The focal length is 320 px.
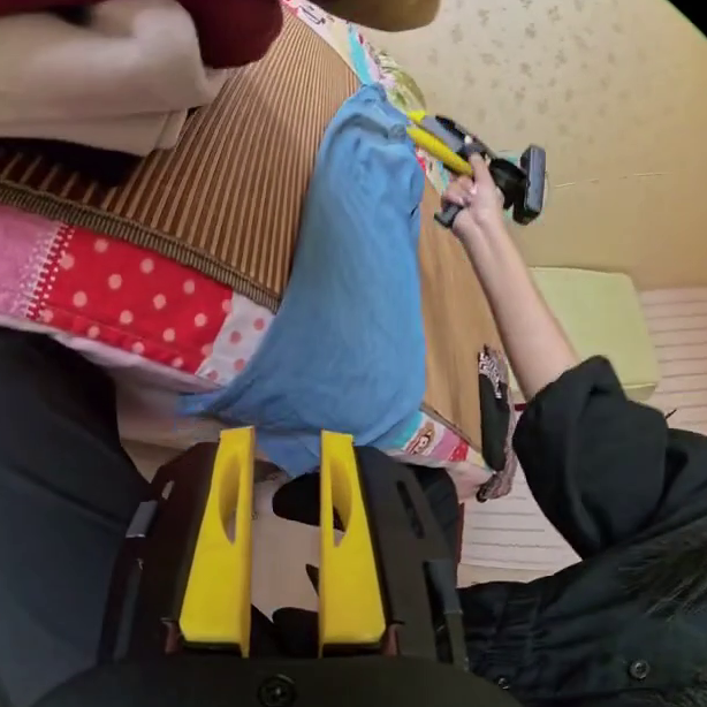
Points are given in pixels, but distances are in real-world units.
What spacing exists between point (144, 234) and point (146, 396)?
0.515ft

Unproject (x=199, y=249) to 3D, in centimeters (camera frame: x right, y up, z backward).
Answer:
(-10.3, 7.8, -21.0)

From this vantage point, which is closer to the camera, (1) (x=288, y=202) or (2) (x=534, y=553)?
(1) (x=288, y=202)

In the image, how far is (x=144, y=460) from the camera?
2.197 feet

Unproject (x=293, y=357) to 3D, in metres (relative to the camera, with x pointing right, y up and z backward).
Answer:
(-0.050, -0.003, -0.270)

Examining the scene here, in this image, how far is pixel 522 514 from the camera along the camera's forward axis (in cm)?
210.9

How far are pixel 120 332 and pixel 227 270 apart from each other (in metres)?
0.09

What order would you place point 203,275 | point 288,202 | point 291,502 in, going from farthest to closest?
1. point 291,502
2. point 288,202
3. point 203,275

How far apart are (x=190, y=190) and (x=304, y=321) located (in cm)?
14.1

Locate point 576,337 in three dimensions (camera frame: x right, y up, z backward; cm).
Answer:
(153.4, 19.2, -202.1)

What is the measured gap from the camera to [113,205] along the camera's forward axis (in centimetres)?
16.1

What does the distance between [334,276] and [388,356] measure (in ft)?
0.38

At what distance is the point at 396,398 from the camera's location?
39.6 cm

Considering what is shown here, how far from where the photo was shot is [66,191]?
0.441 ft

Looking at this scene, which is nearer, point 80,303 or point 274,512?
point 80,303

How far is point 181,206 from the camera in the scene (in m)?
0.21

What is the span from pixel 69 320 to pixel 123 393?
130 millimetres

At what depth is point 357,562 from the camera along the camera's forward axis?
0.07 m

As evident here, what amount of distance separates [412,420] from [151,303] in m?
0.39

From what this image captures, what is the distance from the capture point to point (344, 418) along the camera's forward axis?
1.094 ft

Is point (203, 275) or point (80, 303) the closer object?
point (80, 303)

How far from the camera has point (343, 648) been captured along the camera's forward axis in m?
0.05

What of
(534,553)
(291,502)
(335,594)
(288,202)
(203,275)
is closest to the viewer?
(335,594)
